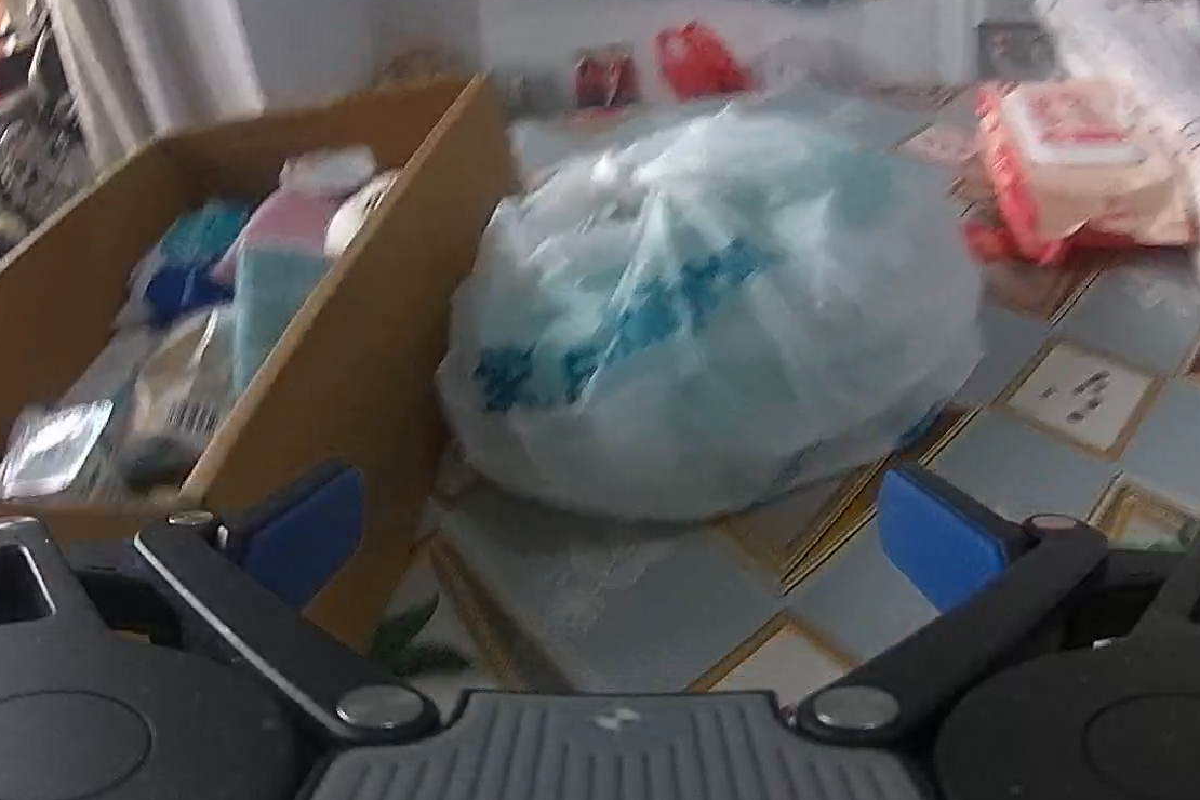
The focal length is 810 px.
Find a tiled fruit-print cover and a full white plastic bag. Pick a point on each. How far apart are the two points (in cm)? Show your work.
Tiled fruit-print cover: pixel (1083, 399), depth ≈ 31.3 cm
Full white plastic bag: pixel (716, 314), depth ≈ 29.0 cm
Gap in the image plane ≈ 17.4 cm
Depth gap = 31.3 − 29.0 = 2.3 cm
Total distance = √(gap in the image plane² + depth gap²) = √(17.4² + 2.3²) = 17.6 cm
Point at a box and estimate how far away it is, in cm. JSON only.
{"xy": [348, 357], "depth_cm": 28.0}
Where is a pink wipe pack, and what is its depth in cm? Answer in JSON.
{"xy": [1083, 162], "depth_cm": 39.8}
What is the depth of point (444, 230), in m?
0.373
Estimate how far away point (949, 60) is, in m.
1.673
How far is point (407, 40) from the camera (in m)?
2.051
